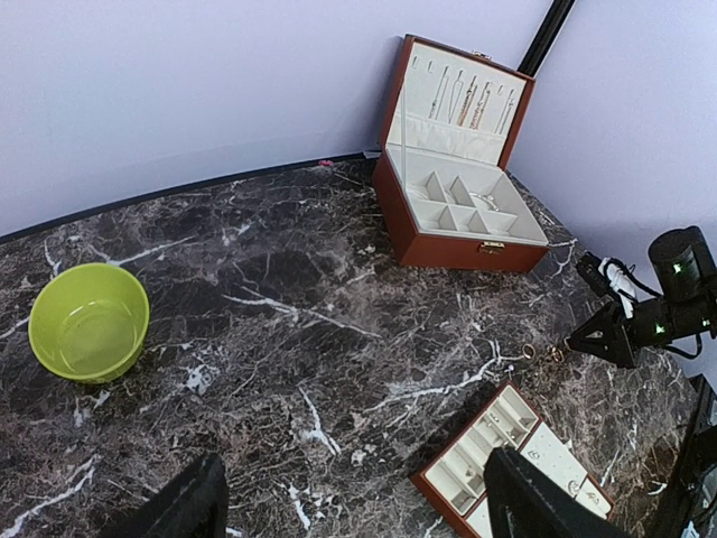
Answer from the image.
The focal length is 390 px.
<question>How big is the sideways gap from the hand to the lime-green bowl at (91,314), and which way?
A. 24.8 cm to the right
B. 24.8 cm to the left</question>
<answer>B.</answer>
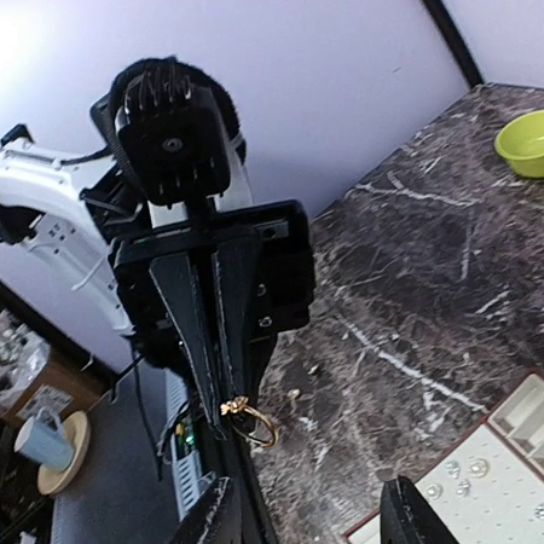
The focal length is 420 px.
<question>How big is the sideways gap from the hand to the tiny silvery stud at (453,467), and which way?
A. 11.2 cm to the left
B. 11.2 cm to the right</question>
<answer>B.</answer>
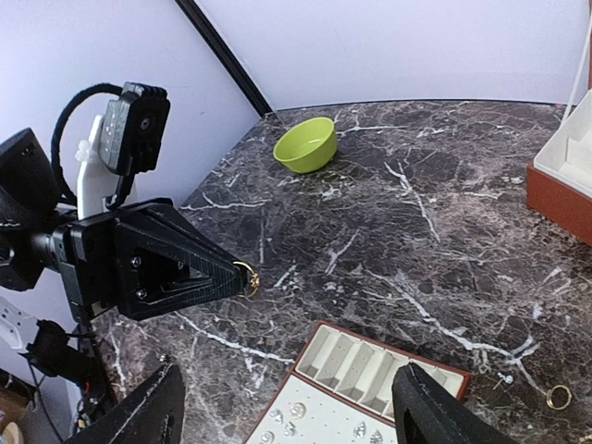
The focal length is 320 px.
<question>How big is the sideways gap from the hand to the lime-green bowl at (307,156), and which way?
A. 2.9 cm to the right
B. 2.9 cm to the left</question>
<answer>A.</answer>
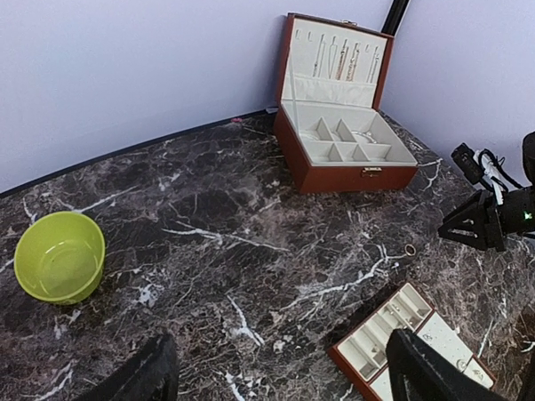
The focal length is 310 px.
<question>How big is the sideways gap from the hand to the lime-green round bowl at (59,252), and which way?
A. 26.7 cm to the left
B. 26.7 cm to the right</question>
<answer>A.</answer>
